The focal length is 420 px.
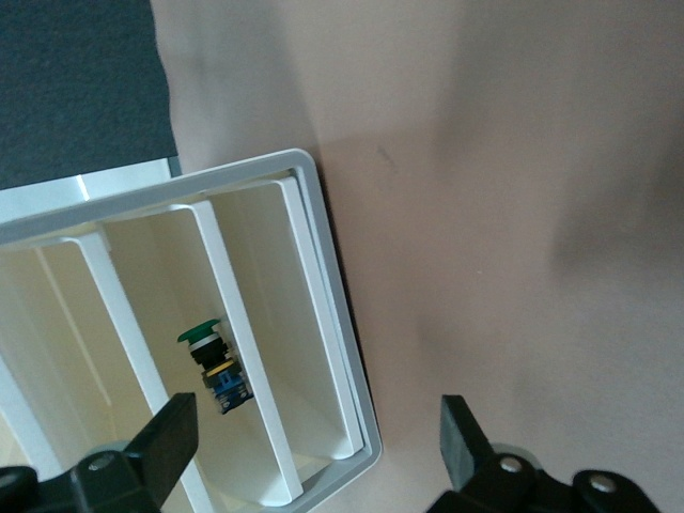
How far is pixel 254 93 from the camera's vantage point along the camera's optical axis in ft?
1.188

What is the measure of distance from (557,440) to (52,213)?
28.6cm

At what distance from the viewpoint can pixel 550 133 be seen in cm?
15.7

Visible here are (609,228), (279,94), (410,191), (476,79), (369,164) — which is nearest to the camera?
(609,228)

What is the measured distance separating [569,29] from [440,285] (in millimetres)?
137

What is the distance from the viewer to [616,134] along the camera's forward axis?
139mm

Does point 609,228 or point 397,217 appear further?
point 397,217

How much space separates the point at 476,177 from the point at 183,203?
0.180 m

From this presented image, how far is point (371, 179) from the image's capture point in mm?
263

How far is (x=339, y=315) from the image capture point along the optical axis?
1.095 feet

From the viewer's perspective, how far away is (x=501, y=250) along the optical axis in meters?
0.194

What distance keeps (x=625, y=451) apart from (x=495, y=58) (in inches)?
6.79

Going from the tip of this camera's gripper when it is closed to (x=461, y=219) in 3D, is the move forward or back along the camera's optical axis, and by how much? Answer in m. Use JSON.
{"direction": "forward", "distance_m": 0.045}

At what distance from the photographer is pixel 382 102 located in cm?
23.1

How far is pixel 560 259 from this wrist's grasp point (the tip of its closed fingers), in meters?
0.118

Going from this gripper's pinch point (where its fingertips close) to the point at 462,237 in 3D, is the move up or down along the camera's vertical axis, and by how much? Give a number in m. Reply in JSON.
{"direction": "up", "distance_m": 0.074}

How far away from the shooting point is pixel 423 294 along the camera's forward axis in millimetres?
255

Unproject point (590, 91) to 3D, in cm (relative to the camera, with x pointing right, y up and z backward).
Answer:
(8.4, 5.8, -14.1)

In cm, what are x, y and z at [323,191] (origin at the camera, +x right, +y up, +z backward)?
(-1.7, 5.3, -31.8)

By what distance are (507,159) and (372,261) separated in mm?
133

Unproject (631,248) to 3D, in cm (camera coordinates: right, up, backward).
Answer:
(10.2, 0.4, -14.6)

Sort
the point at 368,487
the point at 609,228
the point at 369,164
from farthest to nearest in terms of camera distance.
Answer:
the point at 368,487 → the point at 369,164 → the point at 609,228

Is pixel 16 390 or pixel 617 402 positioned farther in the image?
pixel 16 390

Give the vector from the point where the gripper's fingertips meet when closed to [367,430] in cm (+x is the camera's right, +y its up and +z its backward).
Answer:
(2.9, -8.6, -19.8)

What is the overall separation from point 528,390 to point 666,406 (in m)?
0.062

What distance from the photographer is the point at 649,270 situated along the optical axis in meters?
0.144

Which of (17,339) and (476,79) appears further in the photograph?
(17,339)
